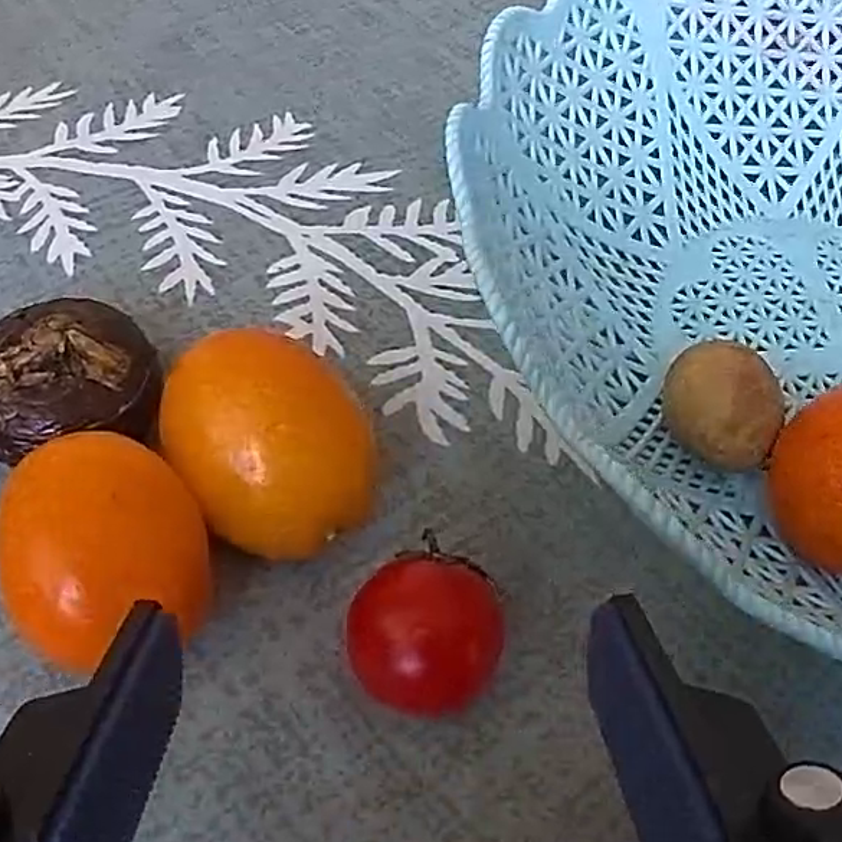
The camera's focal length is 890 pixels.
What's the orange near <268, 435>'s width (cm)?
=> Looks like 3.2cm.
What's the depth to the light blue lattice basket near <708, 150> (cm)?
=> Its depth is about 23.4cm.
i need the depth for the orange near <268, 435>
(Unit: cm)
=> I'd estimate 14.8cm.
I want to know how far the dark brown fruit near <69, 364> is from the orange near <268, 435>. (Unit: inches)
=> approx 1.7in
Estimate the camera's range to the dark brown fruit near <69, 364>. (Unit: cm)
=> Maybe 16.2cm.
